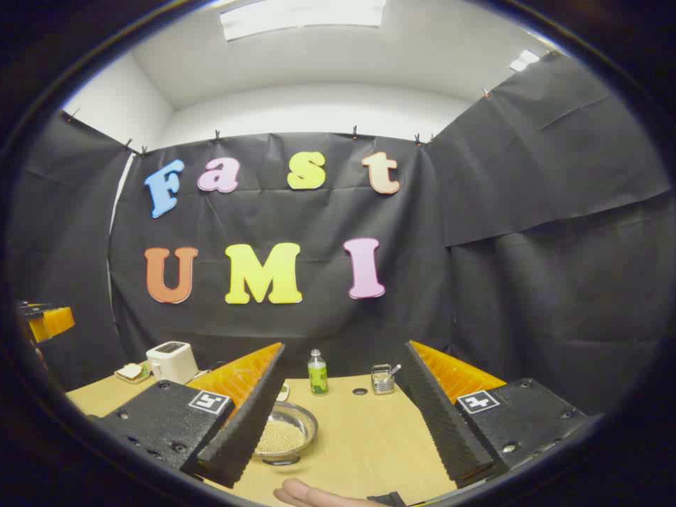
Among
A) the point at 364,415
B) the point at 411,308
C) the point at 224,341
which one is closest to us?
the point at 364,415

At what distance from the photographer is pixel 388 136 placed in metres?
1.326

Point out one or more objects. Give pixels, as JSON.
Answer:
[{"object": "pot", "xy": [284, 434]}]

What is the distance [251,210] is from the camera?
1.049 m

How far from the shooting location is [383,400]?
1.954 ft

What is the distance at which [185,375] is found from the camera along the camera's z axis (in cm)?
60.1

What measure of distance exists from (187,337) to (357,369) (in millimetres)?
818

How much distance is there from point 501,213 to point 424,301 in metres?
0.588

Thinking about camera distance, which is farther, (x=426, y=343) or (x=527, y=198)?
(x=426, y=343)

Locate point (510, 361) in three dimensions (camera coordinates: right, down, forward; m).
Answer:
(0.655, 0.461, 0.574)

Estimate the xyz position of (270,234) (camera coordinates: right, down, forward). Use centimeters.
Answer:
(-32.2, -10.6, 104.8)

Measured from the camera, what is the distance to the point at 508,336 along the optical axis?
0.628 metres

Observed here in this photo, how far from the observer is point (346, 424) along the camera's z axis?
466 mm

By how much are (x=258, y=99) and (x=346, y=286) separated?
1.730 meters

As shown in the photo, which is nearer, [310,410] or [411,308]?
[310,410]

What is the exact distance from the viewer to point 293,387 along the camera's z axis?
28.11 inches

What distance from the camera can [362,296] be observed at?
3.281 feet

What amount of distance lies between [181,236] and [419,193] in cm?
127.4
